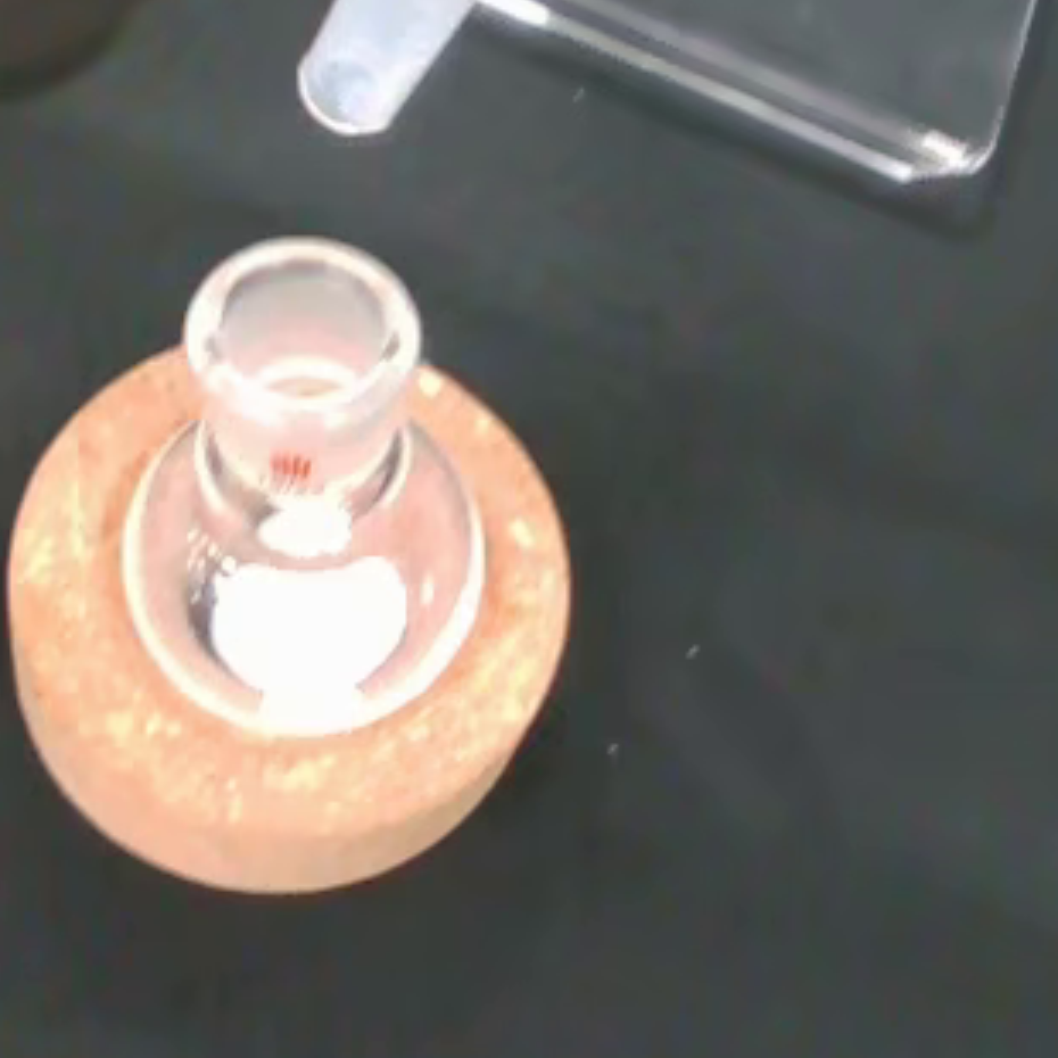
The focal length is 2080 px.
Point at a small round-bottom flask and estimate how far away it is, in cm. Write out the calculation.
Pixel: (295, 588)
Endpoints: (78, 805), (479, 404)
Apparent size = sqrt((479 - 78)^2 + (805 - 404)^2) = 567 px
Physical size ≈ 8.3 cm
Distance = focal length * physical size / apparent size = 2080 * 8.3 / 567 = 30.4 cm
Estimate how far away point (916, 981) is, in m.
0.332
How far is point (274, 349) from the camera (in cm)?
25.3
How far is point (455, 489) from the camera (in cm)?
30.2
